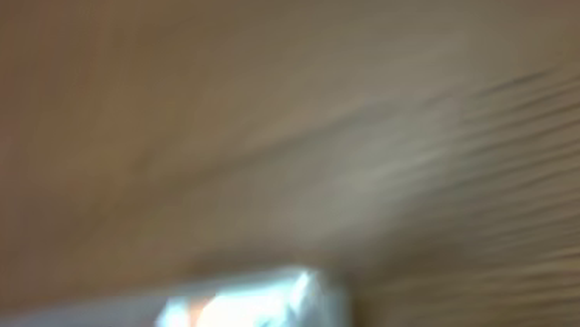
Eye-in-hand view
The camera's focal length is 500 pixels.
Prompt: Please report the distance between the lens and the point at <546, 312>. No need to be exact.
Response: 29 cm.

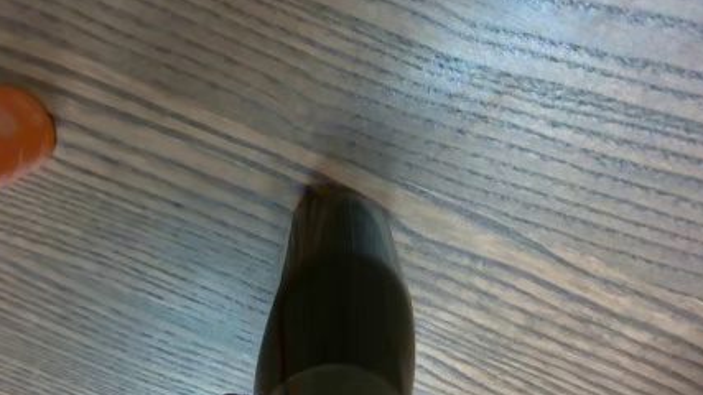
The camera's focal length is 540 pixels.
Prompt: Please report the distance between the lens and the point at <633, 191>. No need to be exact.
Response: 17 cm.

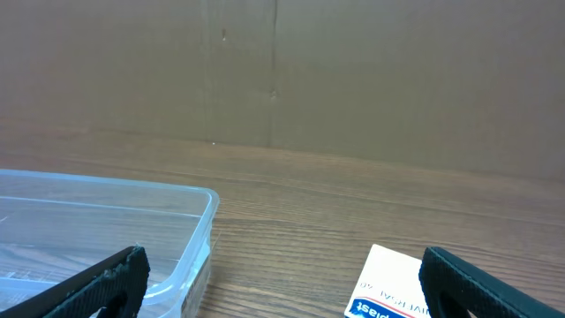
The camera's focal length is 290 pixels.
Prompt: Please report the distance between the lens and the point at <30, 189>. No need to be exact.
Response: 32 cm.

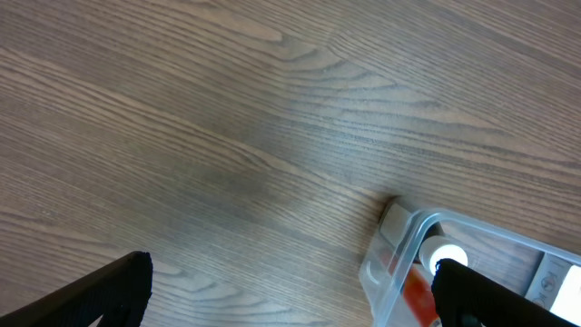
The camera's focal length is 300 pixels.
Prompt: Please report the distance between the lens and the point at <27, 293>. No need to be exact.
Response: 33 cm.

